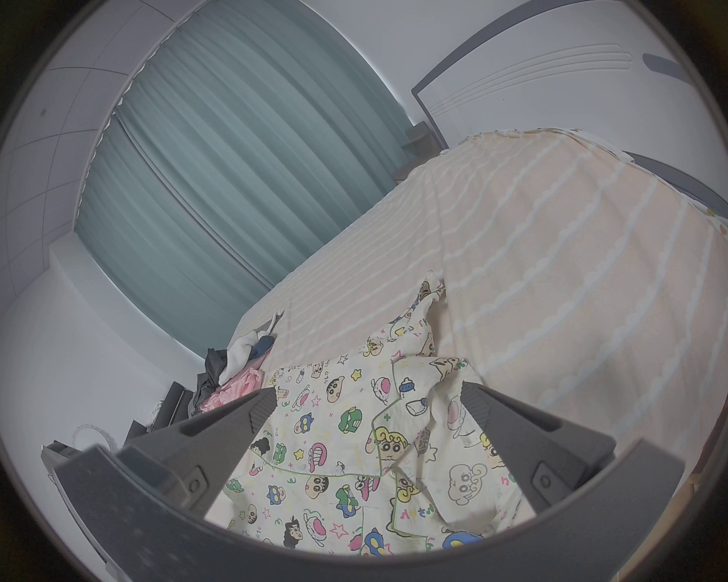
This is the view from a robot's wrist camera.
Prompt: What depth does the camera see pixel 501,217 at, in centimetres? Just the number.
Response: 32.4

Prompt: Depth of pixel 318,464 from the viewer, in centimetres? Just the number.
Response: 25.5

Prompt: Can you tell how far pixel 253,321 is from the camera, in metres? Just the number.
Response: 1.164

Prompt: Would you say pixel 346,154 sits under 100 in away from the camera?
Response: Yes

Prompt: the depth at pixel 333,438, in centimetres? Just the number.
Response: 28.2

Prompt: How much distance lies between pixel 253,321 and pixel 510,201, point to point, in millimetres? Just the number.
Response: 1372

